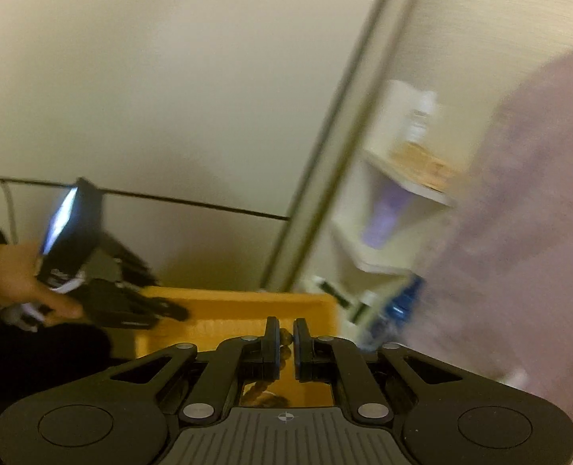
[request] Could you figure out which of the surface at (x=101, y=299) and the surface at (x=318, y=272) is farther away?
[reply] the surface at (x=318, y=272)
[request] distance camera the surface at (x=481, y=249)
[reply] 32.0 cm
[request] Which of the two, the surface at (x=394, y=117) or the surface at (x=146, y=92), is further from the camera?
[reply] the surface at (x=146, y=92)
